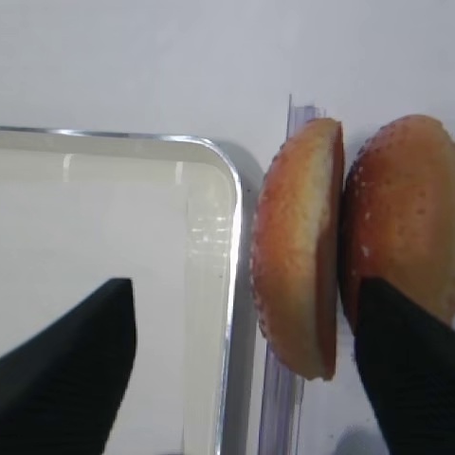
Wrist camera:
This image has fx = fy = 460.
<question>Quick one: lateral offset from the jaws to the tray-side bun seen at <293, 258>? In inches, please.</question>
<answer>Right: 0.5 inches.</answer>
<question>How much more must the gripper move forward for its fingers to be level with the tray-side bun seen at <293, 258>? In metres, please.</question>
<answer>Roughly 0.011 metres.</answer>
